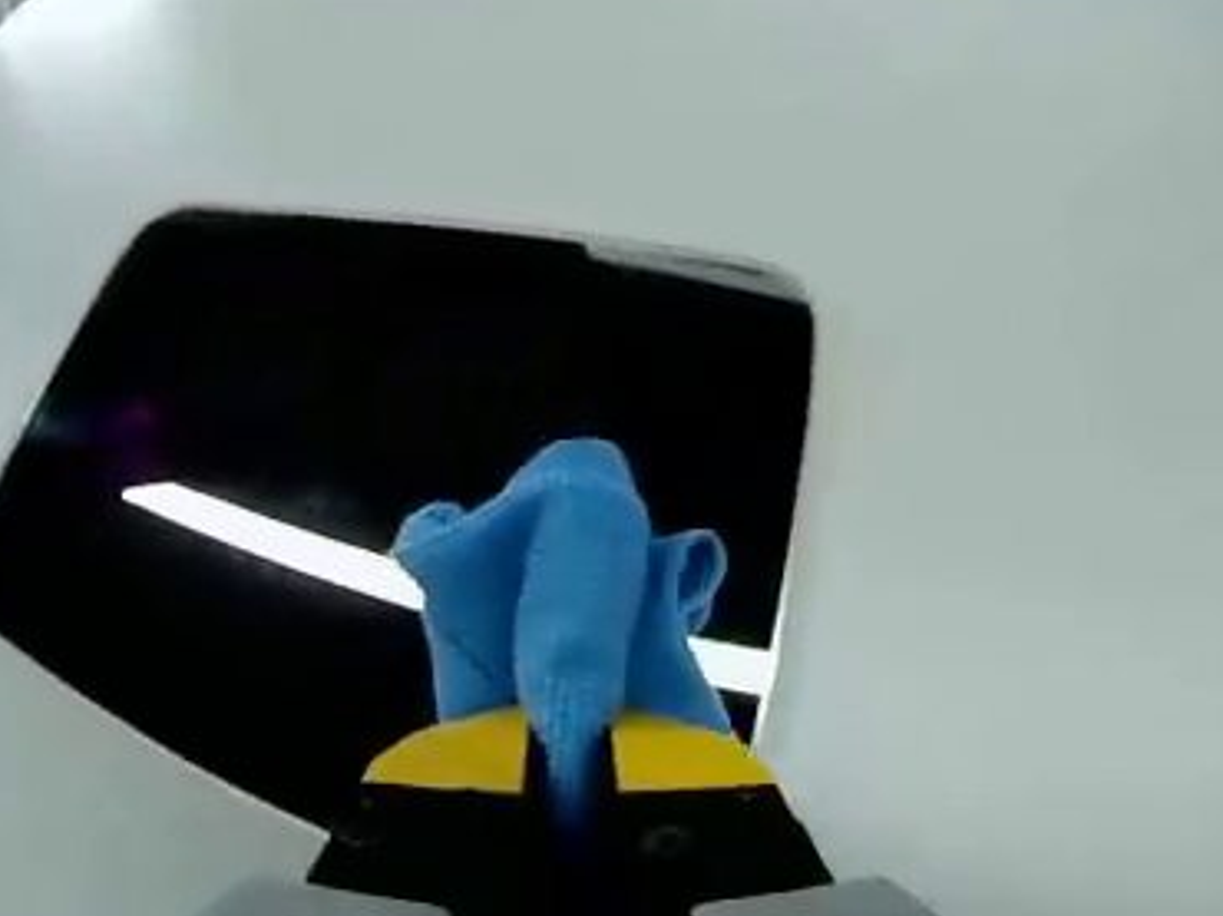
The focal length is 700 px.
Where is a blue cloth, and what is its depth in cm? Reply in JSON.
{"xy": [566, 570], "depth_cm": 10.8}
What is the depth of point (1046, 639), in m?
0.12
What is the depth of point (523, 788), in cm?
8.1
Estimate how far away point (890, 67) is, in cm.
22.3
